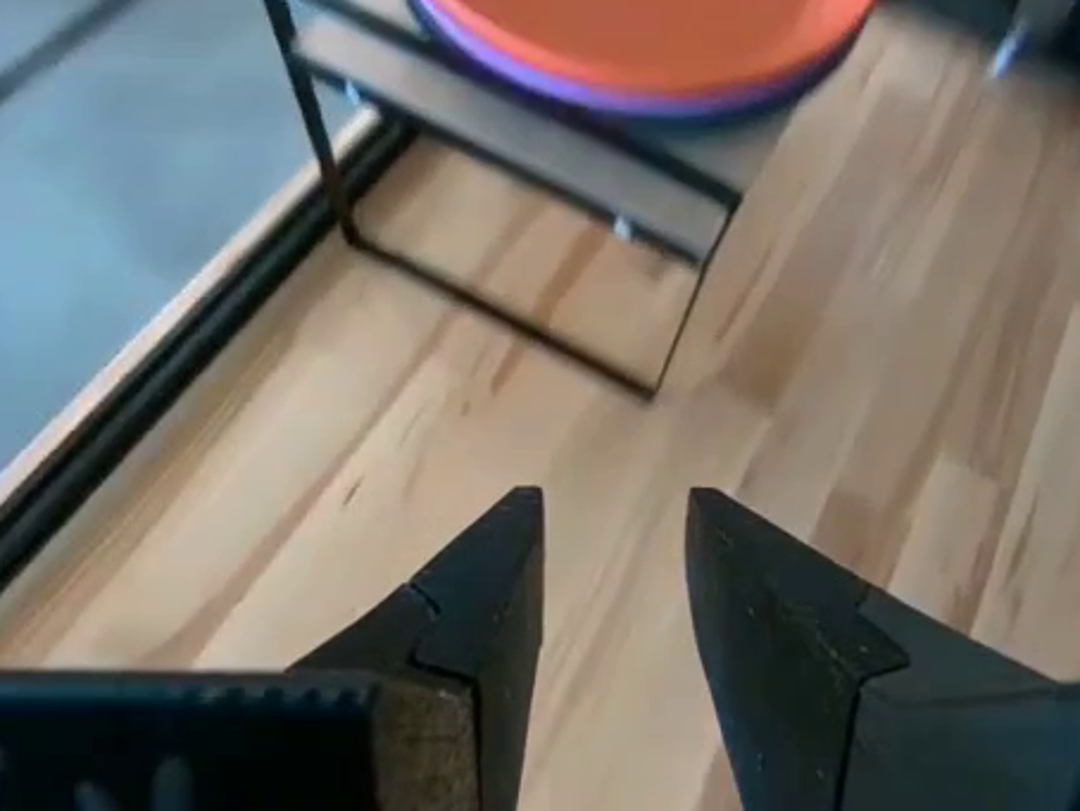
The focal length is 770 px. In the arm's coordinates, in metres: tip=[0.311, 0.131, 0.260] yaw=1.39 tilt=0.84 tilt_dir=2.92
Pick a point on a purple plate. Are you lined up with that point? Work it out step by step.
Purple plate: pixel (614, 105)
Spot straight below the gripper: (555, 714)
Gap right in the image ≈ 0.015 m
Gap up in the image ≈ 0.182 m
Image right, in the arm's axes = (cos(yaw), sin(yaw)) = (cos(1.39), sin(1.39)) = (0.180, 0.984)
Image up, in the arm's axes = (-sin(yaw), cos(yaw)) = (-0.984, 0.180)
Move = gap right × image right + gap up × image up = 0.015 × (0.180, 0.984) + 0.182 × (-0.984, 0.180) = (-0.176, 0.048) m
Goal = tip + move = (0.311, 0.131) + (-0.176, 0.048) = (0.135, 0.179) m
Distance to move = √((-0.176)² + 0.048²) = 0.182 m
Lined up (within 0.02 m)? 0.182 ≥ 0.02, so no
